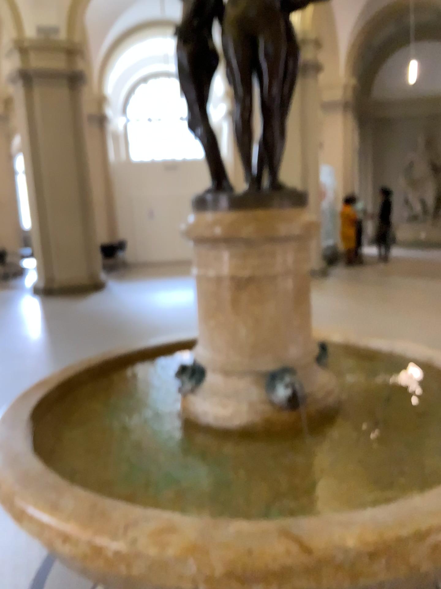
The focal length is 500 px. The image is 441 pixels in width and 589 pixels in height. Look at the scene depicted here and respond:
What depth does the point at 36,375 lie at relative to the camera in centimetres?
264

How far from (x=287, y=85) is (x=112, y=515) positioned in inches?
61.4

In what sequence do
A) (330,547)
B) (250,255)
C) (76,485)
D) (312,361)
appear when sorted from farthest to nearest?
(312,361), (250,255), (76,485), (330,547)

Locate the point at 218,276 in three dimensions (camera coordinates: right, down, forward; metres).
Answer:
(-0.01, -0.06, 1.76)

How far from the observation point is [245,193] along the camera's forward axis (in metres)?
1.78

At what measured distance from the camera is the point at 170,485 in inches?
62.8

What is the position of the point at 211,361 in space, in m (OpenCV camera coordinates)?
(-0.04, 0.25, 1.84)

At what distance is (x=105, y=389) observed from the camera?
91.6 inches

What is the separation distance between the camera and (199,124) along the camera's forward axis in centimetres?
186

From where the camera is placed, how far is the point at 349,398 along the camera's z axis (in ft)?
6.49

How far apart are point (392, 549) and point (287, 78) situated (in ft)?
5.14

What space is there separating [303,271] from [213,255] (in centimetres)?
33

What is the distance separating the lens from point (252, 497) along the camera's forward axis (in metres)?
1.48

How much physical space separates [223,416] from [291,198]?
799 mm

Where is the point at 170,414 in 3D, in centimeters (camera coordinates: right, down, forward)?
(-21, 49, 204)

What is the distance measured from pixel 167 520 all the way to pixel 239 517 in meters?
0.28

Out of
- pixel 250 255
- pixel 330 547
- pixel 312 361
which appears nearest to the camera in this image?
pixel 330 547

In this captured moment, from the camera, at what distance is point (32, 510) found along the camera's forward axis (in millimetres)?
1280

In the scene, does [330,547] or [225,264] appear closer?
[330,547]

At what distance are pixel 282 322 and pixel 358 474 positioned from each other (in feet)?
1.80

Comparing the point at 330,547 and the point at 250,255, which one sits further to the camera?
the point at 250,255

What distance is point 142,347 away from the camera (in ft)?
8.99
